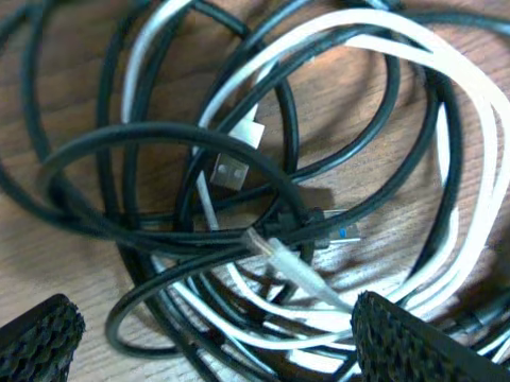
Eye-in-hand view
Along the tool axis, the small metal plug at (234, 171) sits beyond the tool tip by 5.0 centimetres.
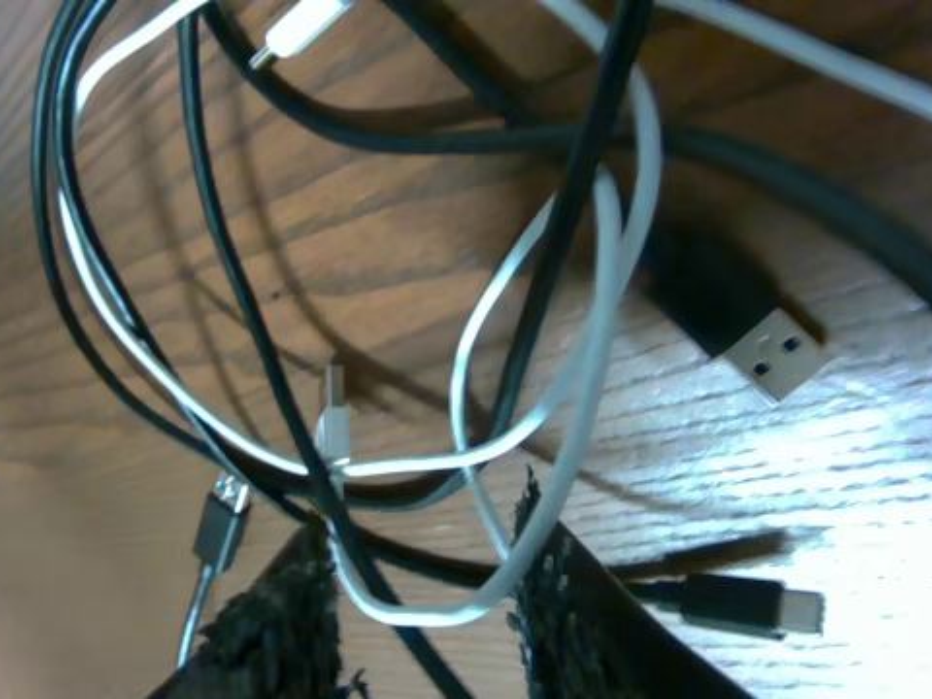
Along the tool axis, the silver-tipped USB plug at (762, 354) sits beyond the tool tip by 2.7 centimetres.
